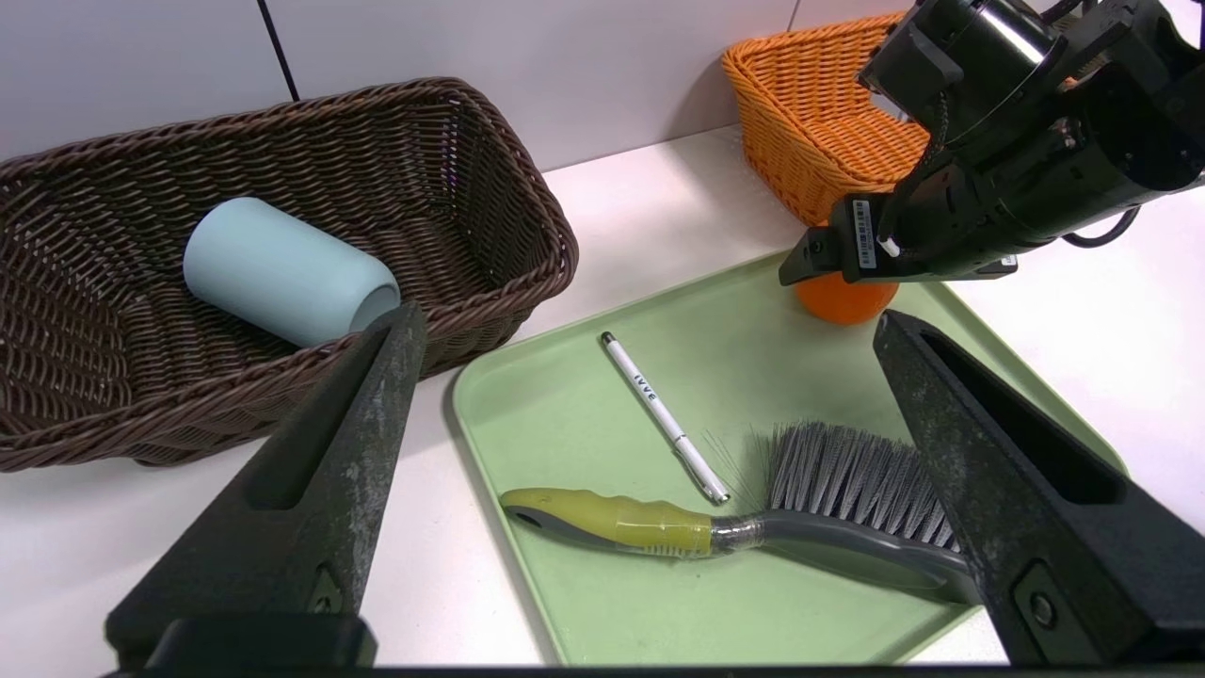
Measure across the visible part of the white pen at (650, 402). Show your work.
True size ~ 13.6 cm
Endpoints: (601, 336), (723, 502)
Apparent size = sqrt((723 - 601)**2 + (502 - 336)**2) = 206 px
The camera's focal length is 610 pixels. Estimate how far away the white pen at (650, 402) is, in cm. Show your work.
Distance = focal length * true size / apparent size = 610 * 13.6 / 206 = 40.3 cm
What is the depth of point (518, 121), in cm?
47.4
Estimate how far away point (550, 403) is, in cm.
39.4
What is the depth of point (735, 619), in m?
0.327
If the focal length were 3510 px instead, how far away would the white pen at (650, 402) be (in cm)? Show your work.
Distance = focal length * true size / apparent size = 3510 * 13.6 / 206 = 231.7 cm
